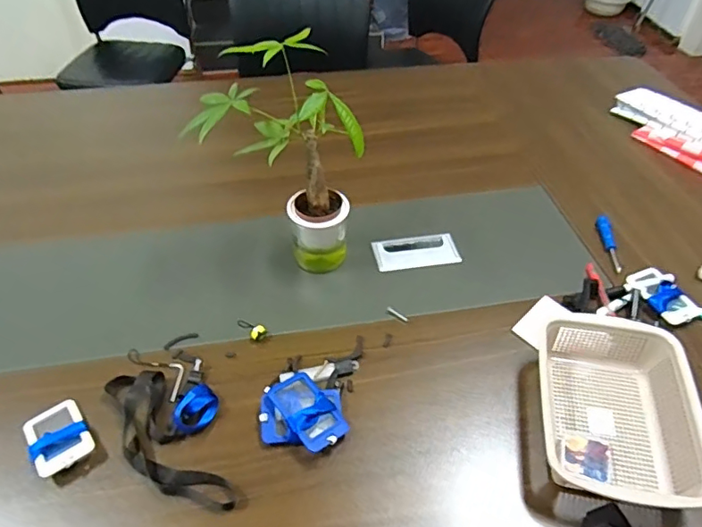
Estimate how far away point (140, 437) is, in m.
0.696
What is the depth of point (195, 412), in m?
0.735
